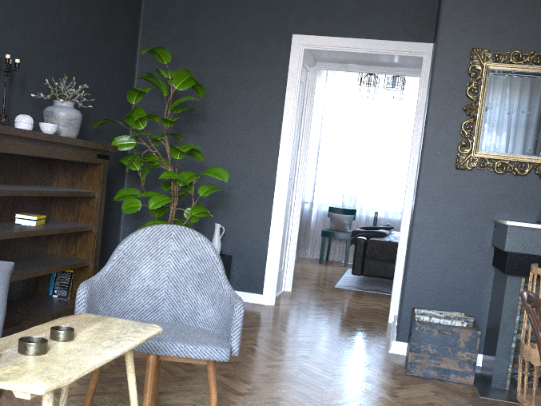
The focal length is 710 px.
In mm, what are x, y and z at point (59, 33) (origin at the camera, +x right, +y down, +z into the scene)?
(-1445, -1160, 4879)

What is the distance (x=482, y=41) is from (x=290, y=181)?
2477mm

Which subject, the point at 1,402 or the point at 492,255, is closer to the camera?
the point at 1,402

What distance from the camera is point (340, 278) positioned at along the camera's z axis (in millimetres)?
8473

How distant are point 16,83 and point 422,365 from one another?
3009mm

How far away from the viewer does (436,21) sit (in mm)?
5555

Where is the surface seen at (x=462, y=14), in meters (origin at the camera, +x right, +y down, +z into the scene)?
(1.22, -1.20, 4.66)

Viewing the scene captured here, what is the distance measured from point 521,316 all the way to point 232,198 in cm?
259

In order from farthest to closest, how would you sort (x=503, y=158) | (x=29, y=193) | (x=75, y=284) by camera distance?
(x=75, y=284), (x=503, y=158), (x=29, y=193)

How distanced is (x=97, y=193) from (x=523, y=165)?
2.78 metres

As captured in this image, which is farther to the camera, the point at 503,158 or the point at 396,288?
the point at 396,288

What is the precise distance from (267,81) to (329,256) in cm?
489

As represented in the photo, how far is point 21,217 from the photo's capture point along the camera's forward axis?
4.26 m

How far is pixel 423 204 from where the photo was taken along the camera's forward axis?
471 cm

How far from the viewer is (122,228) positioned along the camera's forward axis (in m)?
6.30

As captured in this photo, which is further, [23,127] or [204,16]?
[204,16]

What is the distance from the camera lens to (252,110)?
19.9 ft

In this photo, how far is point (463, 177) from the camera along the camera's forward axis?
4662mm

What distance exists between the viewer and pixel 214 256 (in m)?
2.92

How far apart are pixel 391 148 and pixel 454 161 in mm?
5727

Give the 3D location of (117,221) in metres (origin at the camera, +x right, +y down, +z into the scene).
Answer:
(-1.35, 0.17, 6.21)

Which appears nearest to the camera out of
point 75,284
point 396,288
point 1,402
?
point 1,402

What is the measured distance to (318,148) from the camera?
10.5 m
